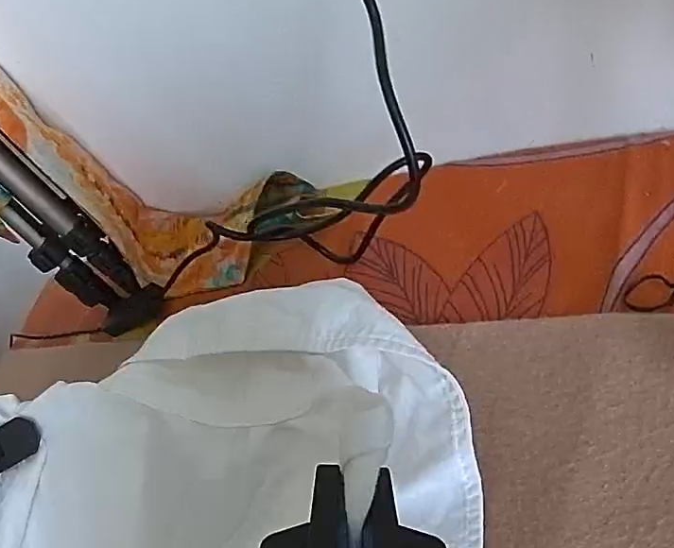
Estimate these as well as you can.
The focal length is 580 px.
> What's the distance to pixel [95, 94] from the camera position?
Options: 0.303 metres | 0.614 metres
0.303 metres
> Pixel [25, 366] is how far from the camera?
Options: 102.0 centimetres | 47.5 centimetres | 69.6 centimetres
47.5 centimetres
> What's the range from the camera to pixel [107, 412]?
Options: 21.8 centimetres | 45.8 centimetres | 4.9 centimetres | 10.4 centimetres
21.8 centimetres
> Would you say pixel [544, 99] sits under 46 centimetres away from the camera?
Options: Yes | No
Yes
